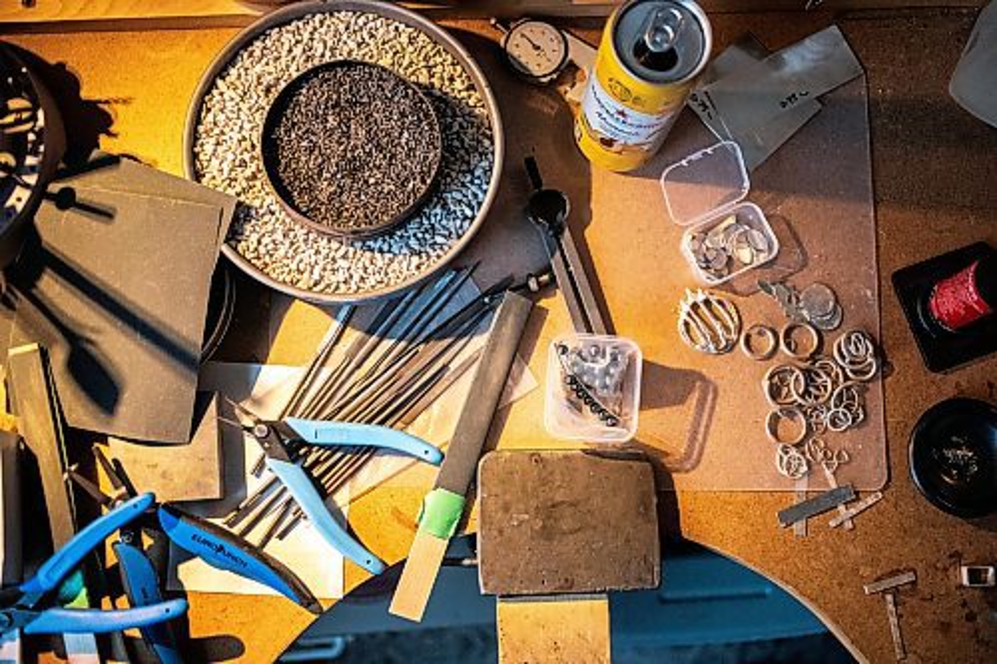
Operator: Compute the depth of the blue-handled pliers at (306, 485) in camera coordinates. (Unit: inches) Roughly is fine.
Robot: 44 inches
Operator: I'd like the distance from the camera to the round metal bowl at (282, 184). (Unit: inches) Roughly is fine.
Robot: 43 inches
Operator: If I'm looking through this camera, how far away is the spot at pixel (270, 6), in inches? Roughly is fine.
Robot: 45 inches
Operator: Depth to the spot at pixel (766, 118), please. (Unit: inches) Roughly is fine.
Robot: 46 inches
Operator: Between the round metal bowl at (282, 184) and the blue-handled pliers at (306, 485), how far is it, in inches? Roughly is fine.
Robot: 8 inches
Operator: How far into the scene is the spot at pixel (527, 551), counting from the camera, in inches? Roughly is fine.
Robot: 43 inches
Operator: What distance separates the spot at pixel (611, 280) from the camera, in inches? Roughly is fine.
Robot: 45 inches
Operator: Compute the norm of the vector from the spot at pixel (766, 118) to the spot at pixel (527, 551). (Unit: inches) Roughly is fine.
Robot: 13 inches
